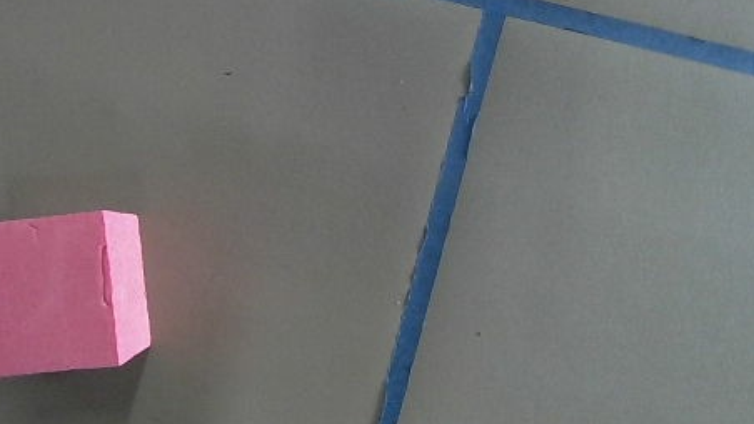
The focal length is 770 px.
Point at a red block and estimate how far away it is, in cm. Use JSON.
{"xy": [50, 289], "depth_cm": 29.3}
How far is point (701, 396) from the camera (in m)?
0.35
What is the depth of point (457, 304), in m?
0.35
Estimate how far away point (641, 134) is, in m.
0.35
